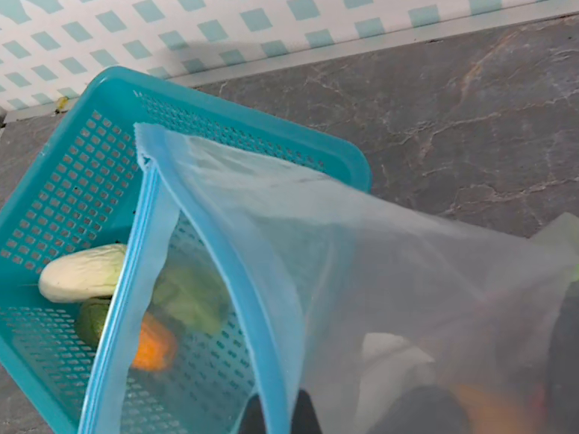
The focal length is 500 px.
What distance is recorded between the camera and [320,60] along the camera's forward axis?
54.4 centimetres

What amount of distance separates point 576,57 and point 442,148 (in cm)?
13.1

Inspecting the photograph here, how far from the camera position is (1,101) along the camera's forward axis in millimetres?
801

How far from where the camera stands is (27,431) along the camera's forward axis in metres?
0.528

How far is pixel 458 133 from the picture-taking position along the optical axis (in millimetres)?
436

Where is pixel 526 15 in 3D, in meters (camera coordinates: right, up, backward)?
(0.225, 0.181, -0.459)

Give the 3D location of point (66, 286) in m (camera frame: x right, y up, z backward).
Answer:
(-0.222, -0.062, -0.507)

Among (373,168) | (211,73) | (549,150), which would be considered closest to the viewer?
(549,150)

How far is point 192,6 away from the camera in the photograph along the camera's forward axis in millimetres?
545

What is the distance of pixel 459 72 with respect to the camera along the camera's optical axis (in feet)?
1.500

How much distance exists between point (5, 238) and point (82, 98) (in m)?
0.153

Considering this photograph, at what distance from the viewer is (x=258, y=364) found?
0.081 m

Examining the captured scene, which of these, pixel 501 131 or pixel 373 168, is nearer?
pixel 501 131

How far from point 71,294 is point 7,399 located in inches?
5.65

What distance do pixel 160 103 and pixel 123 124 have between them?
0.081 m

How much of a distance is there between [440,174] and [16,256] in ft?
1.393

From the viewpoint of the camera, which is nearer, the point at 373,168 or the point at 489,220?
the point at 489,220

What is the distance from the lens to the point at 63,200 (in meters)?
0.534

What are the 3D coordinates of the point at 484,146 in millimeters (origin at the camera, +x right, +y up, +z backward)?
(164, 58, -422)

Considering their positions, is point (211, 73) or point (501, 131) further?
point (211, 73)

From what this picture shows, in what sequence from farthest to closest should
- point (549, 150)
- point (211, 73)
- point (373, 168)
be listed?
point (211, 73) > point (373, 168) > point (549, 150)

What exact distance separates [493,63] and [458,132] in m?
0.073

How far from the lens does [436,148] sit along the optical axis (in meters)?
0.441
